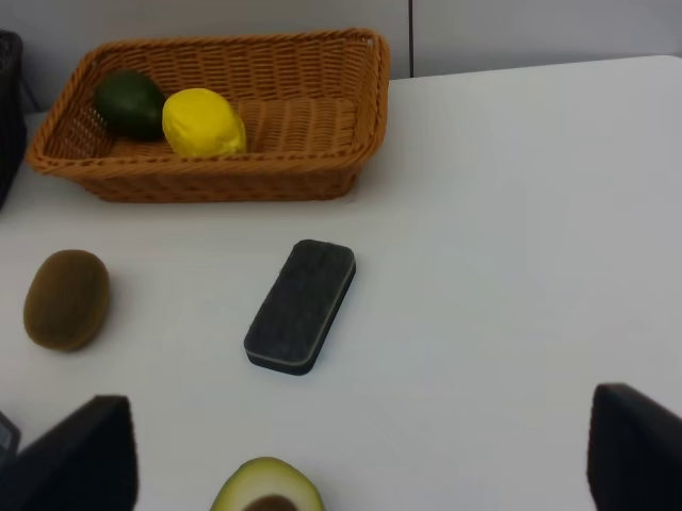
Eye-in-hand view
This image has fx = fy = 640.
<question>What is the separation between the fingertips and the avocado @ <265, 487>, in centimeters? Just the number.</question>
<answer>26.1</answer>
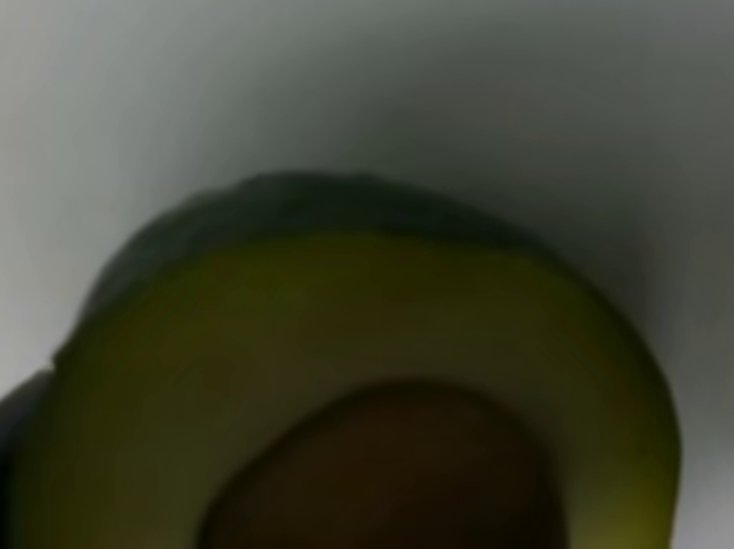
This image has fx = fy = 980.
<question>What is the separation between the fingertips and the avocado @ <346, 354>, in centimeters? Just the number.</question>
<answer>3.4</answer>
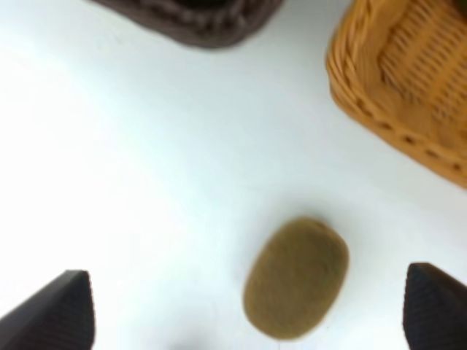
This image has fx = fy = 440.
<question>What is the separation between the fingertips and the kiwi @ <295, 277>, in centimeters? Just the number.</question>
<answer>16.5</answer>
